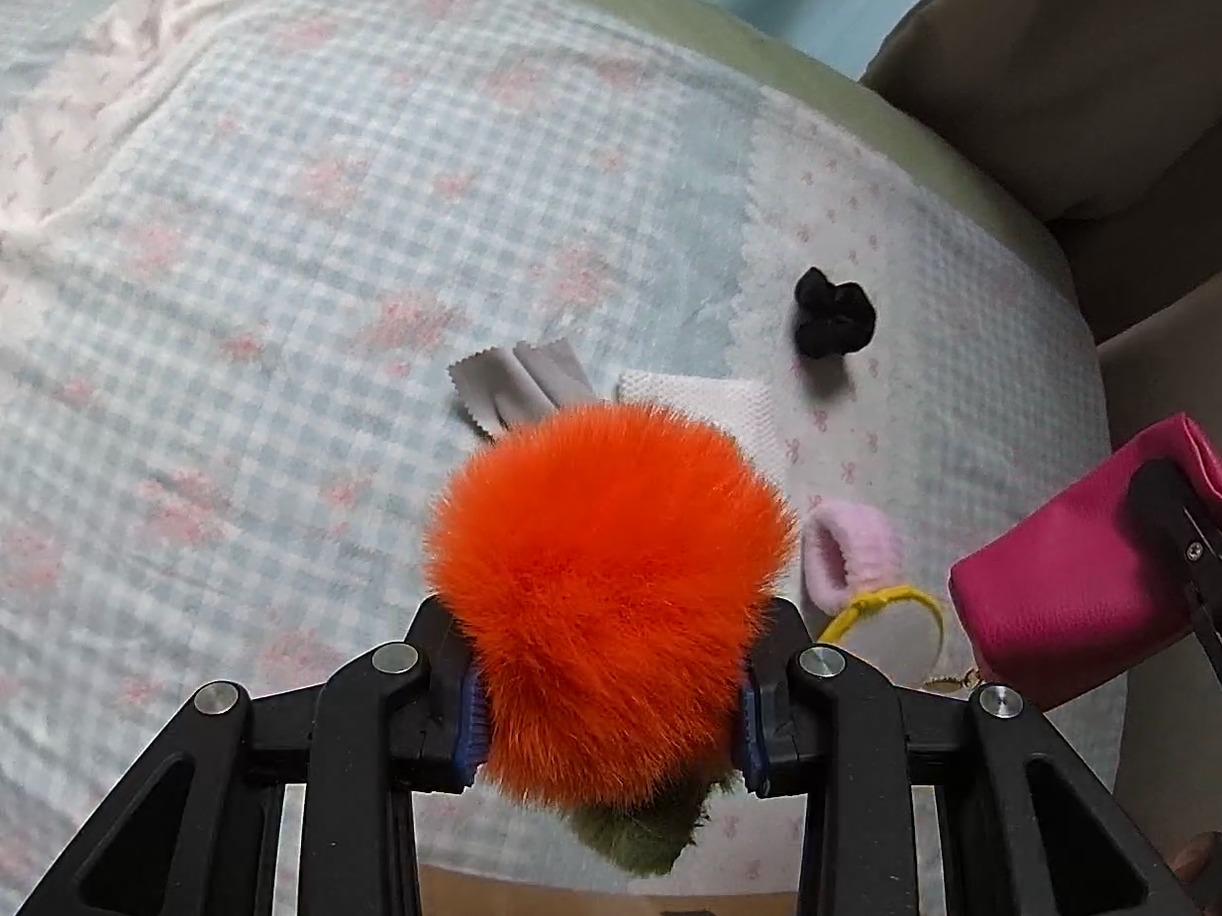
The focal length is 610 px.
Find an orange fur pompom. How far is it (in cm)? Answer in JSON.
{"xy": [607, 553], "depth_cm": 7.7}
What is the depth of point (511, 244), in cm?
36.5
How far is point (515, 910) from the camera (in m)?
0.227
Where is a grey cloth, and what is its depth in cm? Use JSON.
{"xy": [513, 387], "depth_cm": 32.3}
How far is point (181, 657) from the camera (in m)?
0.227
